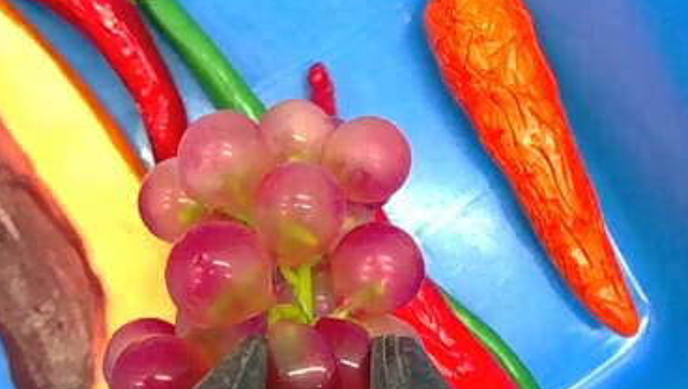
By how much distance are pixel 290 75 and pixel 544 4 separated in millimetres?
92

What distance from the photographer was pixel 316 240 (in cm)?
15.6

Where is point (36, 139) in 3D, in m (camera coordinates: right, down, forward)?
(-0.097, -0.017, 0.260)

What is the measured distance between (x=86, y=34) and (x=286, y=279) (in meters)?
0.151

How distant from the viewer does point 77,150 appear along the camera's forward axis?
0.260m

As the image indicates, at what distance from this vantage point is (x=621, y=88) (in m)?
0.264

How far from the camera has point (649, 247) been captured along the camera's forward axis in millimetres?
296

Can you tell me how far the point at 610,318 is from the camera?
0.955 feet

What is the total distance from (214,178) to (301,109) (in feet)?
0.084

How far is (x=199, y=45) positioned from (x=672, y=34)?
0.151 m

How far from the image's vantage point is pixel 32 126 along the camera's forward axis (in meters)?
0.260

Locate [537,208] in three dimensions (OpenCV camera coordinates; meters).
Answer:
(0.069, 0.005, 0.288)

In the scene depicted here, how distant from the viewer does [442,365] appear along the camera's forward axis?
0.867 ft

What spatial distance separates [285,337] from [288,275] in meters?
0.015

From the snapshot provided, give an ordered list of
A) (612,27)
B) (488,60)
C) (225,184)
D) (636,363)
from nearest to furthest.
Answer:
(225,184)
(612,27)
(488,60)
(636,363)

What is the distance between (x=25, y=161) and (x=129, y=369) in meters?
0.132

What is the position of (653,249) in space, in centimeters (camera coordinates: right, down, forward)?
(11.4, 2.0, 29.4)

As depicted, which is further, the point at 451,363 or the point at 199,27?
the point at 199,27

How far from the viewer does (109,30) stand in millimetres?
267

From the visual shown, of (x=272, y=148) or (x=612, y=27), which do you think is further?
(x=612, y=27)

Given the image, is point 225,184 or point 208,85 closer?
point 225,184

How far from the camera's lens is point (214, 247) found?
0.508ft

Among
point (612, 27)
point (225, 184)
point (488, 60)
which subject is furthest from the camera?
point (488, 60)
